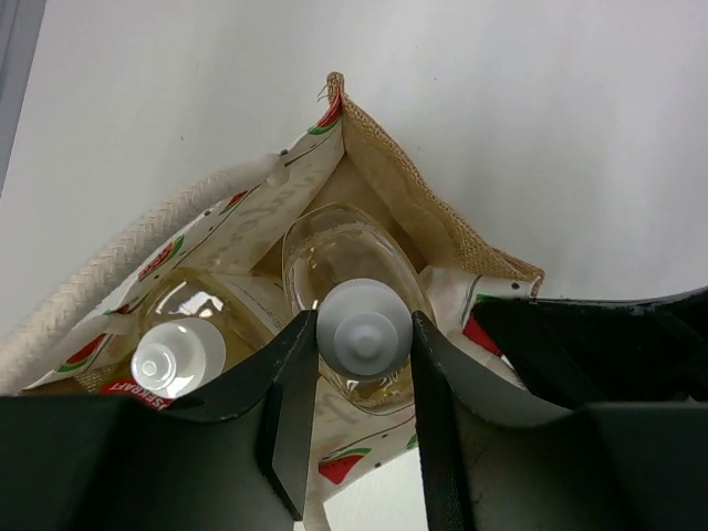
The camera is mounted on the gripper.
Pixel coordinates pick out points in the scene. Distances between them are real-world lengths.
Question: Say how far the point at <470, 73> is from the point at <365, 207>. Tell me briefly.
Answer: I'd say 13.6 cm.

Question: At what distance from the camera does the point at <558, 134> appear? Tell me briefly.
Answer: Estimated at 33.0 cm.

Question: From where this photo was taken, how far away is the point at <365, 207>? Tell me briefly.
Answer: 33.2 cm from the camera.

